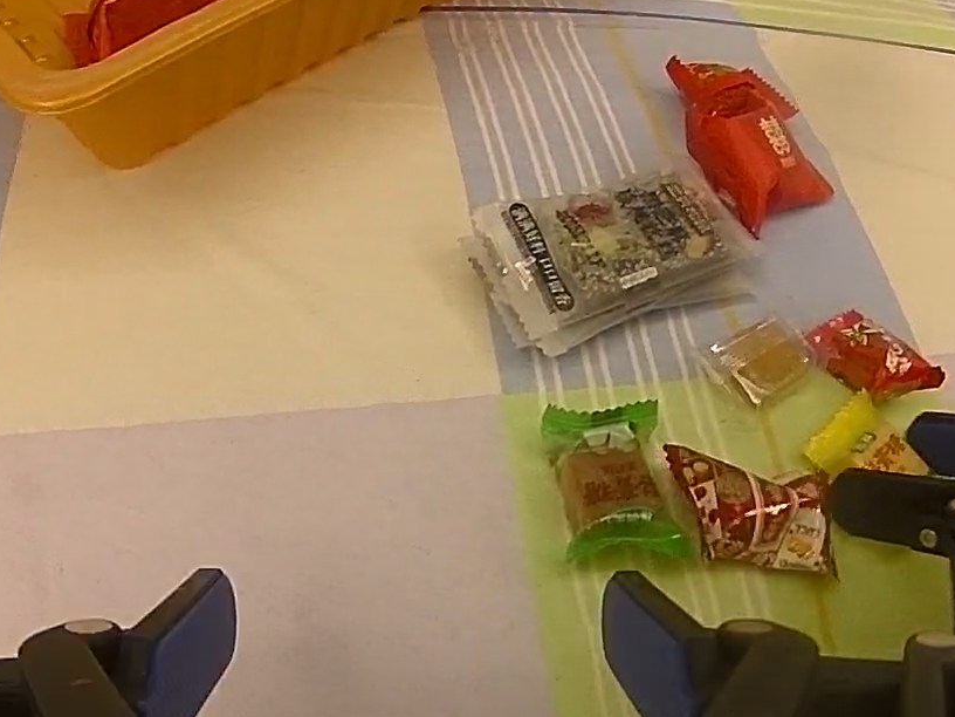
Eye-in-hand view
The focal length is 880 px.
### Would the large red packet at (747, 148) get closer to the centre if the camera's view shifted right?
yes

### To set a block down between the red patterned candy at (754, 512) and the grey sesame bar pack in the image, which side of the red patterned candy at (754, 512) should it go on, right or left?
left

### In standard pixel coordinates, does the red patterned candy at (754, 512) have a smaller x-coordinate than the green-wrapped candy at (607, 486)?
no

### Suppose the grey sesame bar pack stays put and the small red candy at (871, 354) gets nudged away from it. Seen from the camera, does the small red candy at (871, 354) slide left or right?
right

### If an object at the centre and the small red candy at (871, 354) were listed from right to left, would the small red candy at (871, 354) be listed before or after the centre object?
before

